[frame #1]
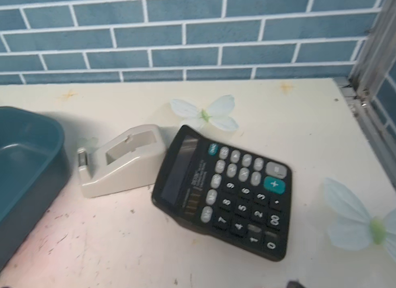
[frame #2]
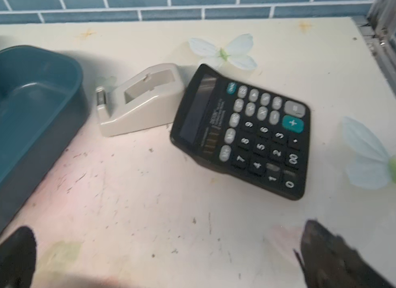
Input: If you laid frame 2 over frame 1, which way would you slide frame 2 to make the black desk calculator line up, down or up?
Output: down
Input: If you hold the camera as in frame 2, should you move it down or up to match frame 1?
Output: up
